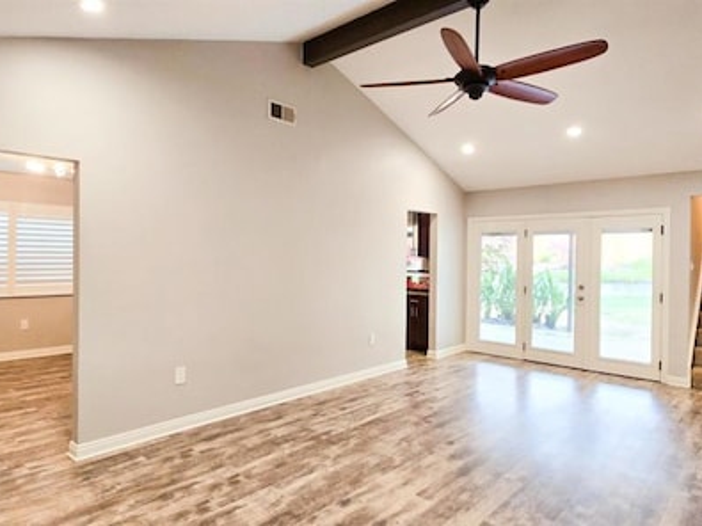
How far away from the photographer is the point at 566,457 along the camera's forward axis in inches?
142

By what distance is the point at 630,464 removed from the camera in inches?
139

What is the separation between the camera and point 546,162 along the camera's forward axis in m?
6.14

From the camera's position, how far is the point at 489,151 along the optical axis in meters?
6.14

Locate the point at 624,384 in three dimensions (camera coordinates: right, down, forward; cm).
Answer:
(299, 134, 576)

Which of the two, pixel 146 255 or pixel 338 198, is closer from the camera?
pixel 146 255

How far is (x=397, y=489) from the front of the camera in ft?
9.97

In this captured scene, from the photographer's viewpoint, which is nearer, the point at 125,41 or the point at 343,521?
the point at 343,521

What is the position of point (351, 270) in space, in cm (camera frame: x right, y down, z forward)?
(-1, 9, 548)

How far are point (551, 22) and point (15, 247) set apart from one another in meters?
6.52

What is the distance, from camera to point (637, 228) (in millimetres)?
6060

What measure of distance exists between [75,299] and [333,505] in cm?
214

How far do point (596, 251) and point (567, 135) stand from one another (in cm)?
161

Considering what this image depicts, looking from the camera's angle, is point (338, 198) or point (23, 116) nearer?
point (23, 116)

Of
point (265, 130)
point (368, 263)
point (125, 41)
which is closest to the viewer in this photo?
point (125, 41)

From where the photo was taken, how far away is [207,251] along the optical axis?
4.10 m

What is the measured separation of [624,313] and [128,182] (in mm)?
5596

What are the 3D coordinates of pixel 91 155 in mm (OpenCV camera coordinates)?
(-1780, -735, 3392)

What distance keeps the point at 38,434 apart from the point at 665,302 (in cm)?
630

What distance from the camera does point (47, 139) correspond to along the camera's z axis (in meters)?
3.17

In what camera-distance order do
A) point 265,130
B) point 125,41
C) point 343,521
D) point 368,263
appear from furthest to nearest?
point 368,263 > point 265,130 > point 125,41 > point 343,521

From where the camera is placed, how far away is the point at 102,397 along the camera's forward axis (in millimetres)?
3473

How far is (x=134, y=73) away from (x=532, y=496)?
3.85m
